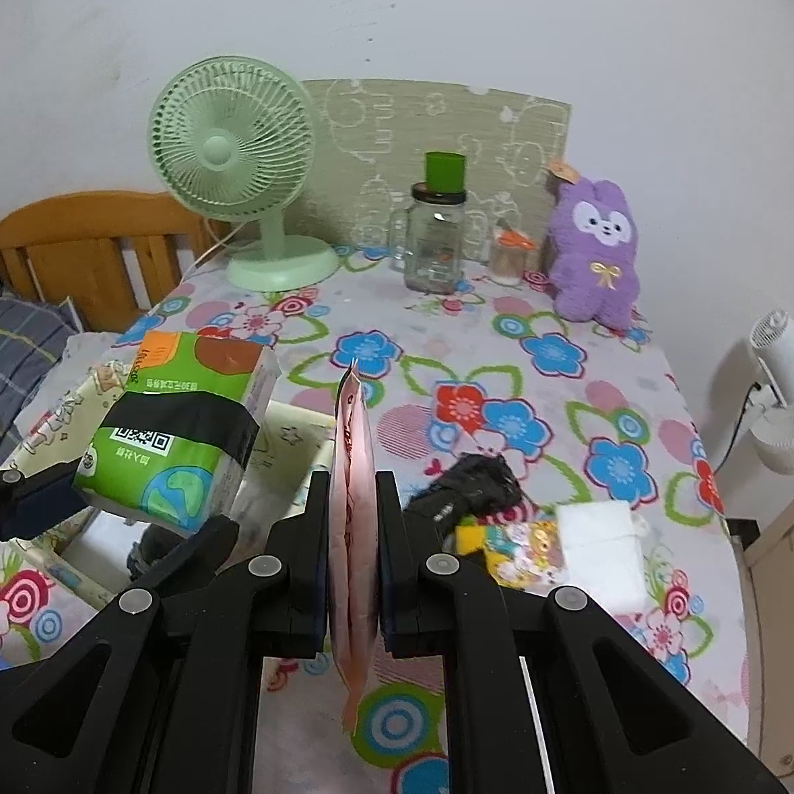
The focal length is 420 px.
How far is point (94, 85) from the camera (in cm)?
56.6
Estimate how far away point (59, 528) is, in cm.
24.1
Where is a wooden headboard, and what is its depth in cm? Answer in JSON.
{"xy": [55, 248], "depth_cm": 82.5}
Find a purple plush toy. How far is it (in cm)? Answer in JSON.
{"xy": [594, 233], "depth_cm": 46.4}
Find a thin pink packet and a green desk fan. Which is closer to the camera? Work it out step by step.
Thin pink packet: at (354, 528), depth ≈ 8.7 cm
Green desk fan: at (231, 141), depth ≈ 39.3 cm
Comparison: 8.7 < 39.3
Closer to the camera: thin pink packet
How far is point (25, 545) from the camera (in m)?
0.160
